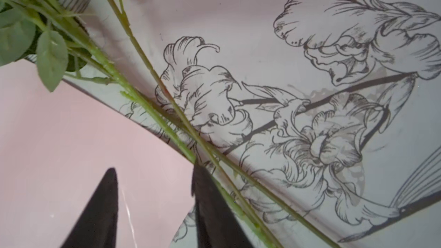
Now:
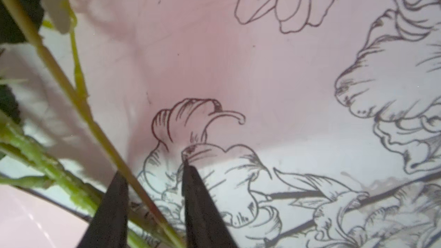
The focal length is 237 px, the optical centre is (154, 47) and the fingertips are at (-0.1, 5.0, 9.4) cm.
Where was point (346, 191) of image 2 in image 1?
[293, 99]
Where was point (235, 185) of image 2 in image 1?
[217, 94]
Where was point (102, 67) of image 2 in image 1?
[134, 19]
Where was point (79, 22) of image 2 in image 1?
out of view
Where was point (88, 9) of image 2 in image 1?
out of view
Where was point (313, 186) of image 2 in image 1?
[270, 95]
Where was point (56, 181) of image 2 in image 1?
[114, 78]
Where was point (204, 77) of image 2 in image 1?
[193, 23]
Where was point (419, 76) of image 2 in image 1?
[328, 18]
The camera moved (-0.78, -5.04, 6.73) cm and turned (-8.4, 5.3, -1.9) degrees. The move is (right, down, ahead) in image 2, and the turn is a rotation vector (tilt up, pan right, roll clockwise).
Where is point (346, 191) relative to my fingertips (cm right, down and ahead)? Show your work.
Same point in image 1: (293, 99)
Lens distortion: small
Without the rotation = (293, 99) rotated by (8.4, -5.3, 1.9) degrees = (261, 66)
Parallax in y = 66 - 191 = -125 px
Pixels from centre = 66 - 47 = 19 px
Depth = (focal length * move down - pixels from centre * move ahead) / parallax = (237 * (-5.04) - 19 * 6.73) / (-125) = (-1194.48 - 127.87) / (-125) = -1322.35 / (-125) = 10.6 cm
Right of the camera ~ 8.6 cm
Down from the camera ~ 6.1 cm
From the fingertips = (right, down, depth) - fingertips = (8.6, 6.1, 10.6) - (-0.1, 5.0, 9.4) = (8.7, 1.1, 1.2) cm
If I closed now, would that point be between the fingertips? no
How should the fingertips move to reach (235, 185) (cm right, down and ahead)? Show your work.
Same point in image 1: (217, 94)
Lens distortion: small
Without the rotation = (217, 94) rotated by (8.4, -5.3, 1.9) degrees = (192, 60)
Parallax in y = 60 - 185 = -125 px
Pixels from centre = 60 - 47 = 13 px
Depth = (focal length * move down - pixels from centre * move ahead) / parallax = (237 * (-5.04) - 13 * 6.73) / (-125) = (-1194.48 - 87.49) / (-125) = -1281.97 / (-125) = 10.3 cm
Right of the camera ~ 3.5 cm
Down from the camera ~ 5.7 cm
From the fingertips = (right, down, depth) - fingertips = (3.5, 5.7, 10.3) - (-0.1, 5.0, 9.4) = (3.6, 0.7, 0.9) cm
If I closed now, would that point be between the fingertips? maybe
